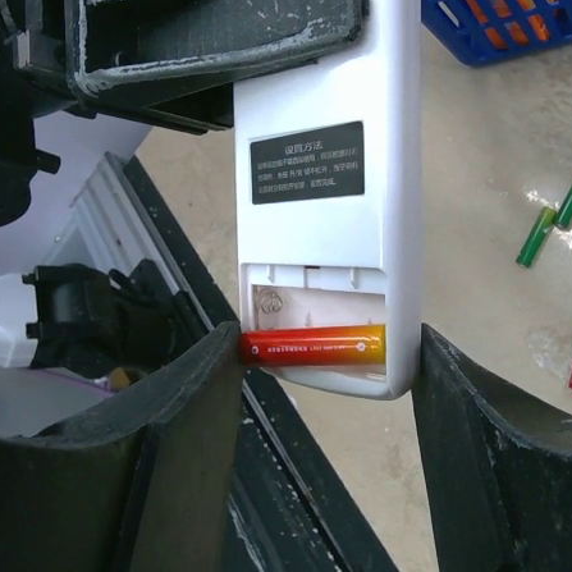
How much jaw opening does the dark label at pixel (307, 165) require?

1.7 centimetres or so.

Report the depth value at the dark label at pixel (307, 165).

The dark label at pixel (307, 165) sits about 12.7 centimetres away.

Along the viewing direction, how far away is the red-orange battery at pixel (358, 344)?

Roughly 12.6 centimetres.

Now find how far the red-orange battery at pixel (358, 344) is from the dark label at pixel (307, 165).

Looks like 4.7 centimetres.

